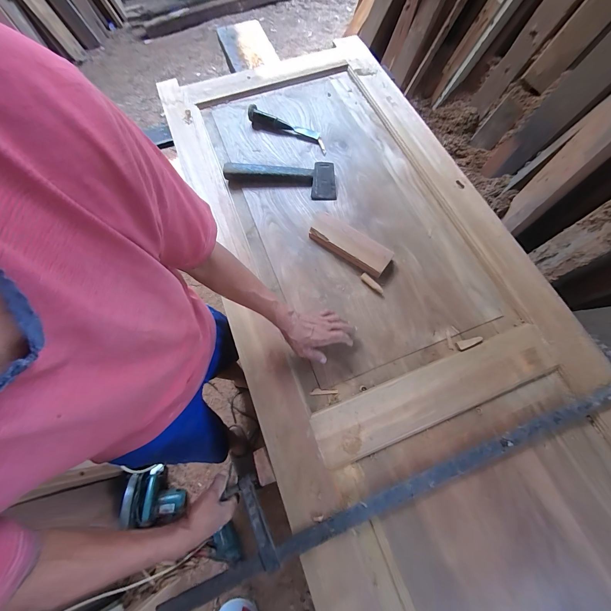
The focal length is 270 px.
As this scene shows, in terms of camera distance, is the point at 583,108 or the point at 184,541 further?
the point at 583,108

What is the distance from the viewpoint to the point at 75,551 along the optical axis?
0.356 metres

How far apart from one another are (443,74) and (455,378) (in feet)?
4.158

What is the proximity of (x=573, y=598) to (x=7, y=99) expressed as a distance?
0.939m

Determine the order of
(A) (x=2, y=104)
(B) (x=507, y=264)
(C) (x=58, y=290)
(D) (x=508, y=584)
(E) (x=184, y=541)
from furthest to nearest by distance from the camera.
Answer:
(B) (x=507, y=264)
(D) (x=508, y=584)
(E) (x=184, y=541)
(C) (x=58, y=290)
(A) (x=2, y=104)

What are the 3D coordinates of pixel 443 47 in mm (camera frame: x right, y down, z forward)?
(563, -1056, 1090)

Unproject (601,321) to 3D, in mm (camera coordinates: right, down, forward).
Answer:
(795, 43, 715)

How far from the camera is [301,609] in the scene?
3.122 ft

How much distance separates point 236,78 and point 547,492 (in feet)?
4.676

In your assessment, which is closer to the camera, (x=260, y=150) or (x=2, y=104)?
(x=2, y=104)

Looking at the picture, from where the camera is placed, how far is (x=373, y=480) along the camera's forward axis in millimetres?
537

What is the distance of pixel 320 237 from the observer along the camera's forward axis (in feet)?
2.337

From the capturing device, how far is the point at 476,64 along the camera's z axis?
102.2 centimetres

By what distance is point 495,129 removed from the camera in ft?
3.302

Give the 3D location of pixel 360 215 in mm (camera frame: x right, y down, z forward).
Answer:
(159, -260, 766)

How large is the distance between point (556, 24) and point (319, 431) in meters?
1.372

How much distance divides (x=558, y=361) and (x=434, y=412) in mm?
319

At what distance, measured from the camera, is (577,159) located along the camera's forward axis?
0.734 meters

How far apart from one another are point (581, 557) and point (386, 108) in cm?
123.3

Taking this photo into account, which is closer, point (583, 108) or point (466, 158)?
point (583, 108)

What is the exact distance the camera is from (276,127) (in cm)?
85.6

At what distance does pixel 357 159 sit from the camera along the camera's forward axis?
837 mm

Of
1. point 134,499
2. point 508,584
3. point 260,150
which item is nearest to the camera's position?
point 508,584
